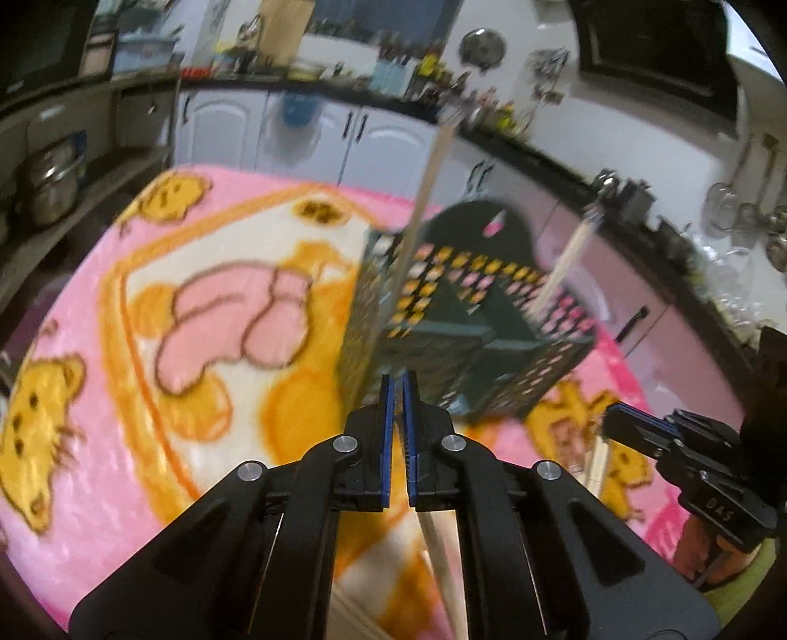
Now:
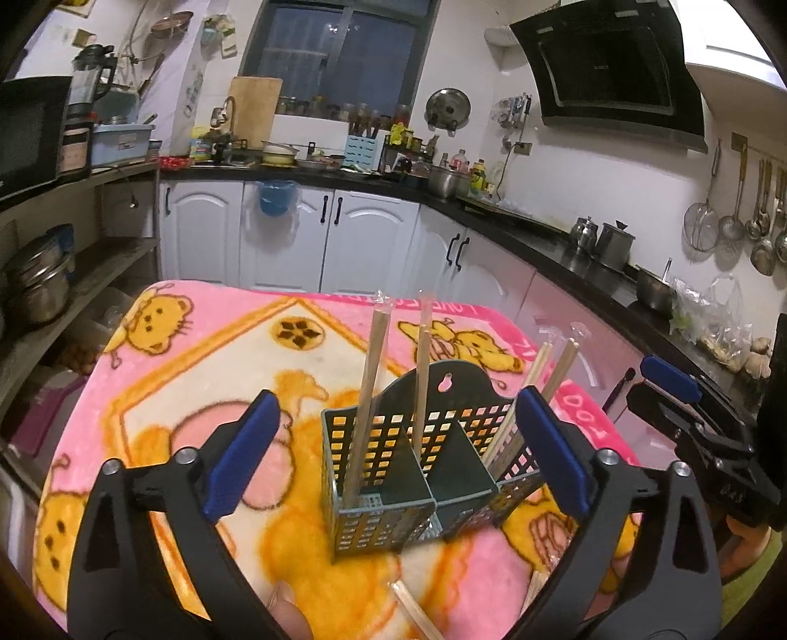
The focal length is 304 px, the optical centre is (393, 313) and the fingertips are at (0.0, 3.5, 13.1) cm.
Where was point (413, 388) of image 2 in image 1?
[464, 220]
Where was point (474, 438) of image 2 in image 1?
[512, 300]
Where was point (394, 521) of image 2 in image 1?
[436, 361]
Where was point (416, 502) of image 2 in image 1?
[467, 330]
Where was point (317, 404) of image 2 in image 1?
[339, 271]
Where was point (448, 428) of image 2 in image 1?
[487, 286]
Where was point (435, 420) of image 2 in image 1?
[477, 270]
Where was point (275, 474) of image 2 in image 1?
[289, 331]
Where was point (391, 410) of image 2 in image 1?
[441, 238]
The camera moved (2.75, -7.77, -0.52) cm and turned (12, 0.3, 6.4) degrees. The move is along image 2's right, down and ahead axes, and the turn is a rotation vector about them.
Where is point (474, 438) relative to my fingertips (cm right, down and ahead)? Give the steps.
Same point in image 1: (512, 300)
Lens distortion: too large to triangulate
Estimated depth ≈ 25.7 cm
Right of the camera ≈ 7.5 cm
Down from the camera ≈ 11.6 cm
Offset = (right, down, depth) − fingertips = (7.5, 11.6, 25.7) − (0.0, 3.5, 13.1) = (7.5, 8.1, 12.6) cm
Is that point where the fingertips would close? no
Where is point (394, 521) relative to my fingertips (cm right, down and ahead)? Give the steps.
Same point in image 1: (436, 361)
Lens distortion: too large to triangulate
Estimated depth ≈ 16.5 cm
Right of the camera ≈ 0.1 cm
Down from the camera ≈ 13.6 cm
Offset = (right, down, depth) − fingertips = (0.1, 13.6, 16.5) − (0.0, 3.5, 13.1) = (0.1, 10.1, 3.4) cm
Is that point where the fingertips would close? no
